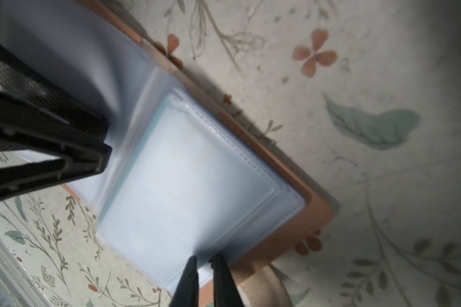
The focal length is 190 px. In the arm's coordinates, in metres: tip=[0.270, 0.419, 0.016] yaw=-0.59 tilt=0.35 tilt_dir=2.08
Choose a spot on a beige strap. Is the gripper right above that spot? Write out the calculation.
Beige strap: at (263, 288)
Spot straight below the gripper: (210, 265)
Gap right in the image ≈ 0.027 m
Gap up in the image ≈ -0.006 m
Image right, in the arm's axes = (cos(yaw), sin(yaw)) = (cos(-0.59), sin(-0.59)) = (0.831, -0.556)
Image up, in the arm's axes = (-sin(yaw), cos(yaw)) = (0.556, 0.831)
Move = gap right × image right + gap up × image up = 0.027 × (0.831, -0.556) + (-0.006) × (0.556, 0.831) = (0.019, -0.020) m
Target = tip + move = (0.270, 0.419) + (0.019, -0.020) = (0.289, 0.399) m
Length of the move = √(0.019² + (-0.020)²) = 0.028 m
Lined up (within 0.02 m)? 0.028 ≥ 0.02, so no
